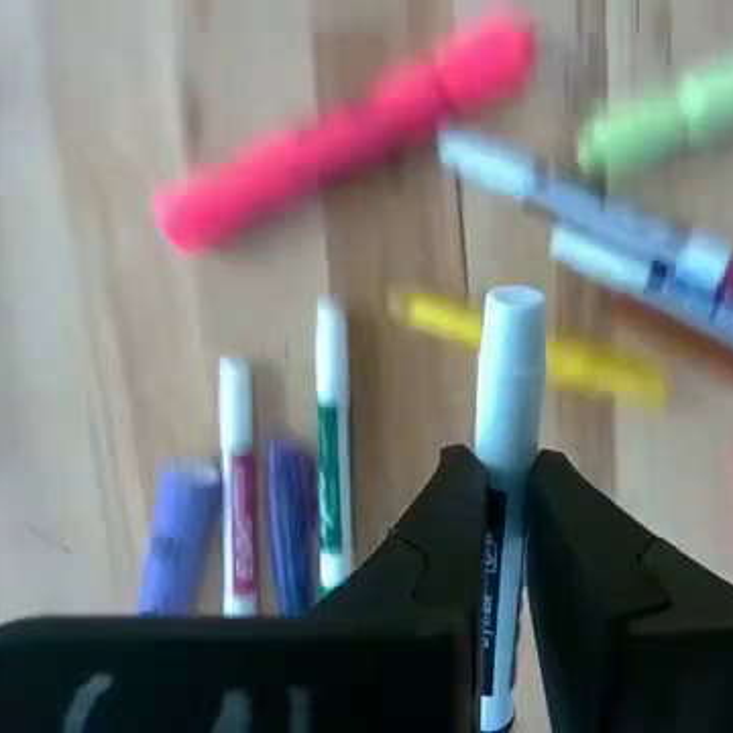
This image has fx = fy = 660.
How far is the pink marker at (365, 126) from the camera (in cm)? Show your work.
Real size ≈ 12.1 cm
Edge pixels: (165, 233), (534, 38)
Size in pixels = √((534 − 165)² + (233 − 38)²) = 417 px
Distance = focal length × real size ÷ size in pixels = 660 × 12.1 ÷ 417 = 19.2 cm
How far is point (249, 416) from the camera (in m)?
0.211
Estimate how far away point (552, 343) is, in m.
0.199
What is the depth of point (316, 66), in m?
0.201
